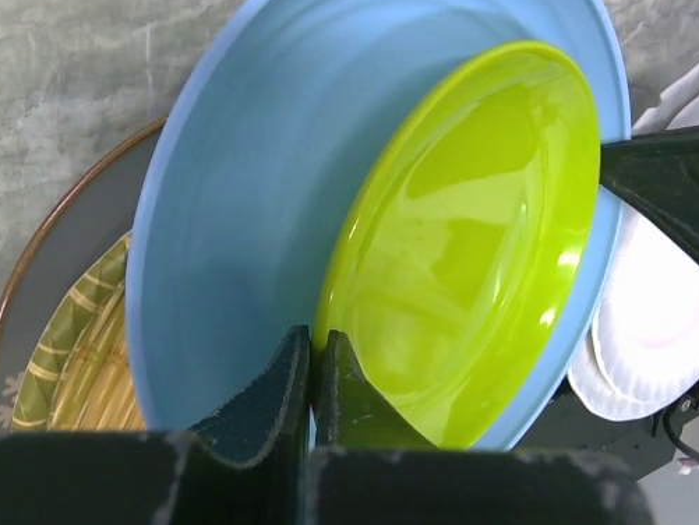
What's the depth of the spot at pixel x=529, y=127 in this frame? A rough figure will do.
0.19 meters
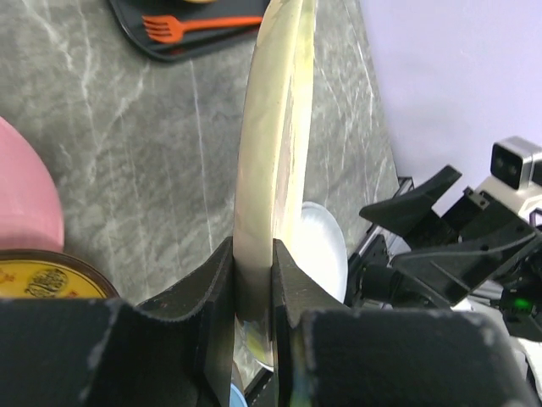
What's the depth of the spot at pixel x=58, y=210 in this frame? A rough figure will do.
0.22 meters
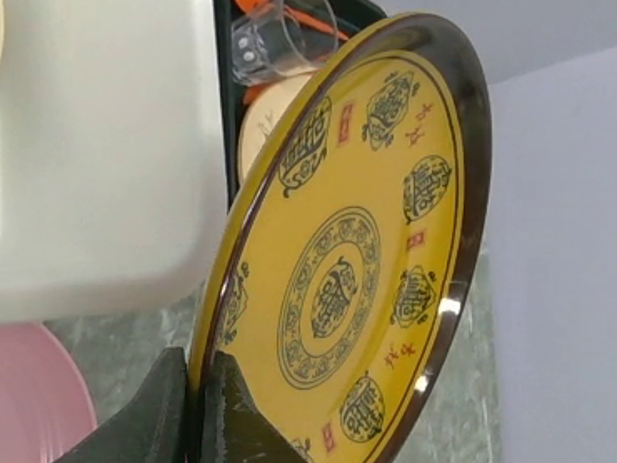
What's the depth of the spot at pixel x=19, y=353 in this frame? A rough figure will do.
0.31 meters
